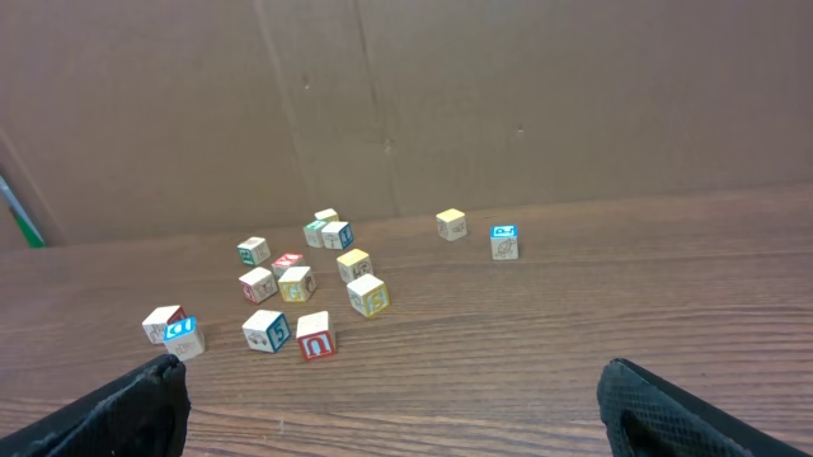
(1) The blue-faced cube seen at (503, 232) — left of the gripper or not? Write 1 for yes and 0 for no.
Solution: 0
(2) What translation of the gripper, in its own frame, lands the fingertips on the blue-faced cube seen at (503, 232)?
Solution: right: 11.4 cm, down: 13.3 cm and forward: 36.1 cm
